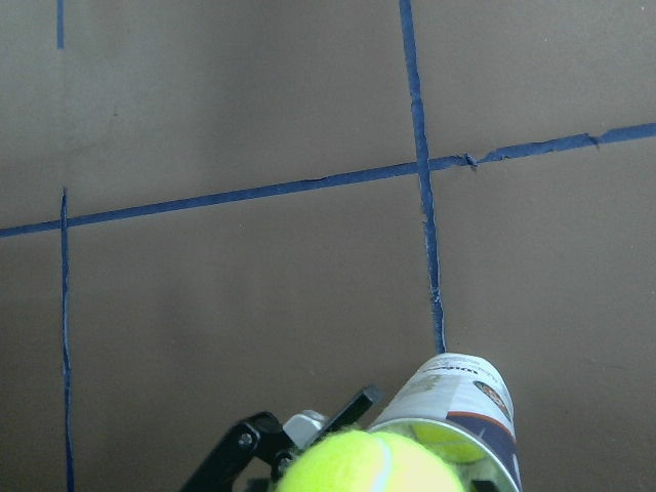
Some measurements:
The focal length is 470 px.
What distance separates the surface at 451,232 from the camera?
15.3 inches

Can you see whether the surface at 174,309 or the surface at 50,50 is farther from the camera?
the surface at 50,50

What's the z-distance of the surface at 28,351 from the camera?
21.1 inches

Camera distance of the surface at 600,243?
13.9 inches

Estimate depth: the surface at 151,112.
19.7 inches

